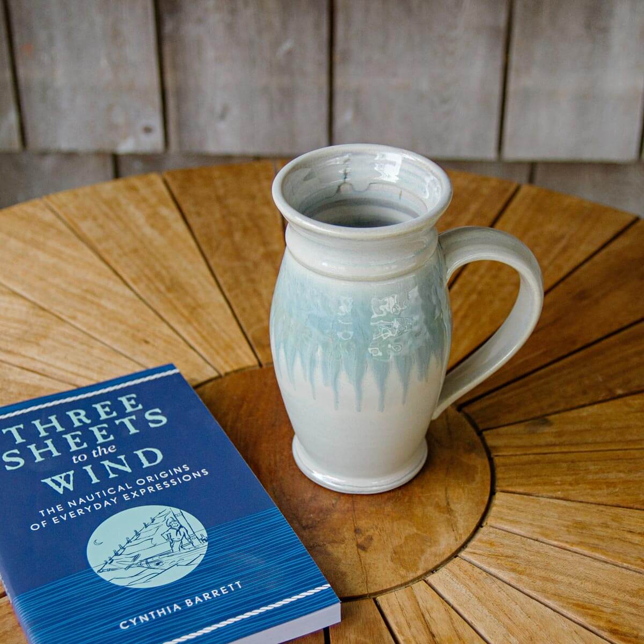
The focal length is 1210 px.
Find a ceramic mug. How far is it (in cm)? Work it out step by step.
Location: (376, 312)
Edge pixels: (368, 492), (383, 147)
Size in the image = sqrt((383 - 368)**2 + (492 - 147)**2) = 345 px
Real size ~ 18.9 cm
Distance = focal length * real size / size in the image = 1210 * 18.9 / 345 = 66.3 cm
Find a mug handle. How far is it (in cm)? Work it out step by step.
Location: (518, 316)
Edge pixels: (481, 382), (500, 231)
Size in the image = sqrt((500 - 481)**2 + (382 - 231)**2) = 152 px
Real size ~ 8.6 cm
Distance = focal length * real size / size in the image = 1210 * 8.6 / 152 = 68.5 cm
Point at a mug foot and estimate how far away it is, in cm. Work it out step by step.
Location: (357, 481)
Edge pixels: (302, 472), (416, 473)
Size in the image = sqrt((416 - 302)**2 + (473 - 472)**2) = 114 px
Real size ~ 6.6 cm
Distance = focal length * real size / size in the image = 1210 * 6.6 / 114 = 70.1 cm
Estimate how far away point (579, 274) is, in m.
0.91
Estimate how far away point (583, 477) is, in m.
0.71
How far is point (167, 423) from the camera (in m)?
0.72
